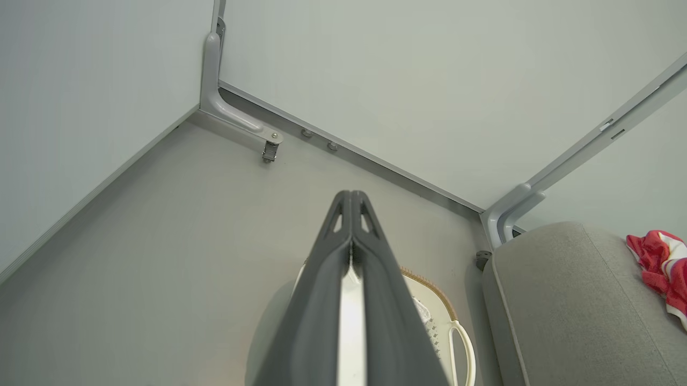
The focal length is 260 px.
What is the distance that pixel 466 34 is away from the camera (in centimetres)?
55.7

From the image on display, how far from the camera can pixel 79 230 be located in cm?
41.9

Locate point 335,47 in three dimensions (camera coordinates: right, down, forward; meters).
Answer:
(-0.020, -0.322, 0.610)

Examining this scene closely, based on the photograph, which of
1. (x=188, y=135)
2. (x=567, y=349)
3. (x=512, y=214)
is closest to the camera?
(x=567, y=349)

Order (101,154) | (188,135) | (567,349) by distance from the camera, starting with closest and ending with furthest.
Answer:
(101,154)
(567,349)
(188,135)

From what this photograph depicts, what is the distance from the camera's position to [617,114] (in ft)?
2.047

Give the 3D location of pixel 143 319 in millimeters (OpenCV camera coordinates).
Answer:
(-310, 209, 386)

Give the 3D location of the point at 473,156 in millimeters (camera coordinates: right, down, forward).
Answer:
(376, -81, 754)

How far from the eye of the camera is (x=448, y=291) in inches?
27.01

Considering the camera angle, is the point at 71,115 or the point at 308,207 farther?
the point at 308,207

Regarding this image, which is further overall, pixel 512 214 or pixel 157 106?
pixel 512 214

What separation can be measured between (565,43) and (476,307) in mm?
667

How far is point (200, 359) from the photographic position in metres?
0.386

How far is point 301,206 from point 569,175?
0.786m

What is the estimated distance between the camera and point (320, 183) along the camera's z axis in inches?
29.09

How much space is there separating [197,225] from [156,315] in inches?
6.70

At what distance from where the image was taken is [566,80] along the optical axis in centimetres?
58.9

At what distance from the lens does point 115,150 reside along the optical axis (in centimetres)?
39.8

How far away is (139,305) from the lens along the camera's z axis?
1.293ft

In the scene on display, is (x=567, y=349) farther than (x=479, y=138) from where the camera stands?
No

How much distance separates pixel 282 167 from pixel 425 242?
1.526 feet

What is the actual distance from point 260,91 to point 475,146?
0.616 meters

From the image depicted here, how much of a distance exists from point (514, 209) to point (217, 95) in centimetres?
94.5
